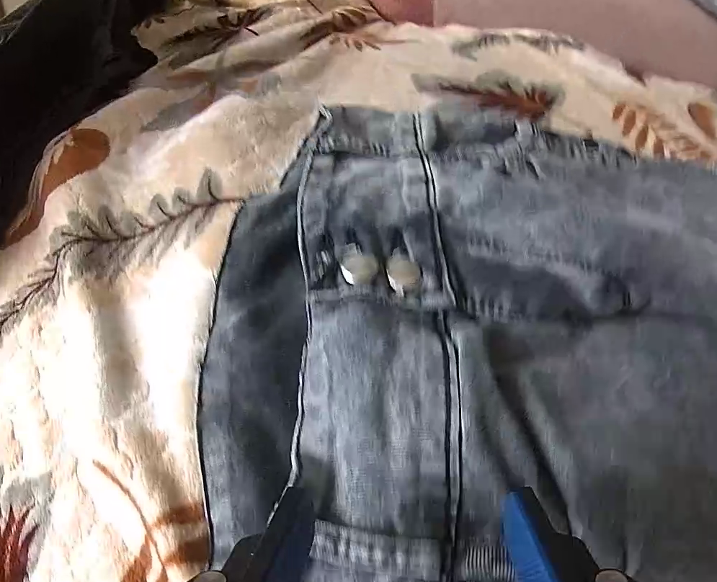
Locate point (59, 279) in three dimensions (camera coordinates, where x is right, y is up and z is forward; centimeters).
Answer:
(-18.2, 1.7, 22.7)

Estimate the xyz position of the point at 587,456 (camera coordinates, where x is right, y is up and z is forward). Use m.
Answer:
(0.083, -0.058, 0.137)

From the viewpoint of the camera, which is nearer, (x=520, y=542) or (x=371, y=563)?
(x=520, y=542)

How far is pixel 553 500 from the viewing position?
0.420ft

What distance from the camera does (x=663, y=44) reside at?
462mm

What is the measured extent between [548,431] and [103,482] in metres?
0.181

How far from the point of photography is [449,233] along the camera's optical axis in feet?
0.633

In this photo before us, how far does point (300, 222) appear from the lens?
203mm

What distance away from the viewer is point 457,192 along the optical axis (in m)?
0.207

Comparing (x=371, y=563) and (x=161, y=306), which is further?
(x=161, y=306)

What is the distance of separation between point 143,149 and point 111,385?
0.663 ft

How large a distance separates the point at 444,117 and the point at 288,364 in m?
0.205

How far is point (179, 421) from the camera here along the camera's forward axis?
0.166m

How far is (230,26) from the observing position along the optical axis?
0.447m

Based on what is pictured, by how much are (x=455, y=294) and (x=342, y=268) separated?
0.047m

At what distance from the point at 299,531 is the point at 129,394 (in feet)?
0.390

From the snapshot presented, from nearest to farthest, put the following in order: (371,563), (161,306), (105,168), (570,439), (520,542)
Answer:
(520,542) < (371,563) < (570,439) < (161,306) < (105,168)

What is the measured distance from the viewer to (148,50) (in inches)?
16.34

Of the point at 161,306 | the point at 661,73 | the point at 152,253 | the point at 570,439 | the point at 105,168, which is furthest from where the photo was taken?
the point at 661,73

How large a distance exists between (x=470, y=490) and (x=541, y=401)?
4.6cm

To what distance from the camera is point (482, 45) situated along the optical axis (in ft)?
1.464

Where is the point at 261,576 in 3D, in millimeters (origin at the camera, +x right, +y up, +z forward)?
(-20, -53, 71)

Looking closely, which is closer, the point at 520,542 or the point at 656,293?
the point at 520,542
